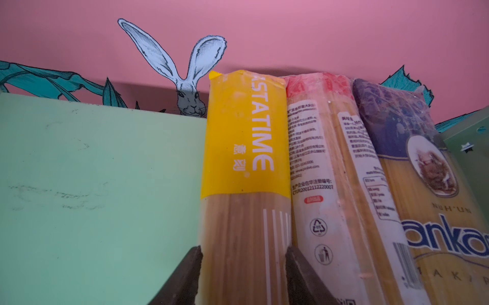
Query: gripper cam: up or down to line up with the yellow PASTATIME pack located at (243, 148)?
Result: Go up to aim at the yellow PASTATIME pack located at (243, 148).
Query: gripper cam: up or down to line up with the red-topped pack located at (317, 158)?
Result: Go up to aim at the red-topped pack located at (317, 158).
Query: What's the offset between my fingertips and the Ankara pack located at (423, 200), per axis of my own frame in metres? Roughly is fine.
Result: Looks like 0.14 m to the right, 0.00 m up and 0.04 m forward.
Query: In the left-right direction, how far is the red-topped pack located at (317, 158) from the fingers in metres? Roughly is fine.
Result: My estimate is 0.06 m to the right.
Query: Would moving the gripper 0.13 m in its pointing direction leave it still before the yellow PASTATIME pack located at (243, 148)? True or false?
Result: False
Query: In the direction the gripper is pointing, how far off is the red-topped pack located at (317, 158) in metres? Roughly is fine.
Result: That'd be 0.06 m.
